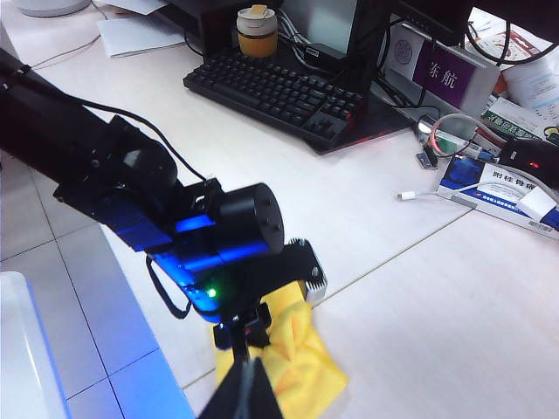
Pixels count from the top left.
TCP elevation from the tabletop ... 36.1 centimeters.
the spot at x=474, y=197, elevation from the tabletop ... 1.9 centimeters.
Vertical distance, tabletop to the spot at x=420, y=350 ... 0.0 centimeters.
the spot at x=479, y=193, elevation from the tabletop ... 2.0 centimeters.
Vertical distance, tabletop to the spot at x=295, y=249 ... 15.1 centimeters.
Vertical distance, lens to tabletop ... 45.7 centimeters.
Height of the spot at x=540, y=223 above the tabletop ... 2.0 centimeters.
